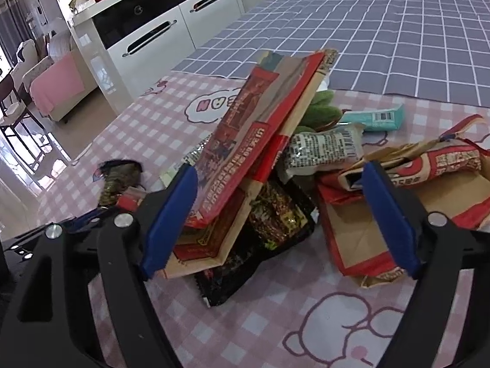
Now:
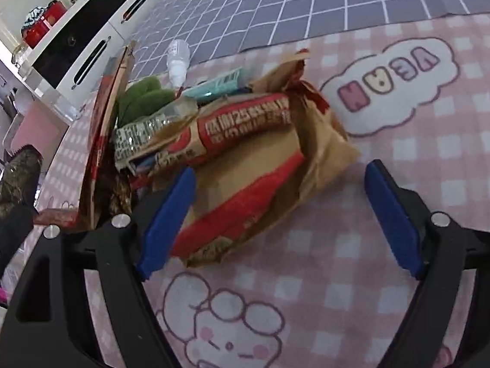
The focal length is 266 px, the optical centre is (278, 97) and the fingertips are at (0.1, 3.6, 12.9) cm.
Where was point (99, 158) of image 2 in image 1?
[276, 160]
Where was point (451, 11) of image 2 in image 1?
out of view
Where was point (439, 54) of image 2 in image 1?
out of view
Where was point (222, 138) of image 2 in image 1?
[443, 172]
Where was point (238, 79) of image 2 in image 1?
[395, 120]
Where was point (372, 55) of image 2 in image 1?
out of view
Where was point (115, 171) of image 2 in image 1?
[278, 176]
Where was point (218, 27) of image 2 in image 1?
[352, 60]
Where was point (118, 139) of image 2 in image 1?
[296, 144]
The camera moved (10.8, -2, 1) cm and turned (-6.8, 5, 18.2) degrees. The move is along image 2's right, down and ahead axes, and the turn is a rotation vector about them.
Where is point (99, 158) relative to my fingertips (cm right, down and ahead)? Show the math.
In image 1: (276, 160)
Lens distortion: too large to triangulate
Depth ≈ 13.8 cm
Right of the camera ≈ -11.4 cm
Down from the camera ≈ 3.9 cm
Offset = (right, down, depth) - fingertips = (-11.4, 3.9, 13.8) - (0.1, 3.6, 12.9) = (-11.5, 0.3, 0.9) cm
Is that point where the fingertips would close? no
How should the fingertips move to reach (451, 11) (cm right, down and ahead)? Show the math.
In image 1: out of view, so can't triangulate
Depth ≈ 16.3 cm
Right of the camera ≈ 13.1 cm
Down from the camera ≈ -6.5 cm
Offset = (right, down, depth) - fingertips = (13.1, -6.5, 16.3) - (0.1, 3.6, 12.9) = (13.0, -10.1, 3.4) cm
Is that point where the fingertips would close? no
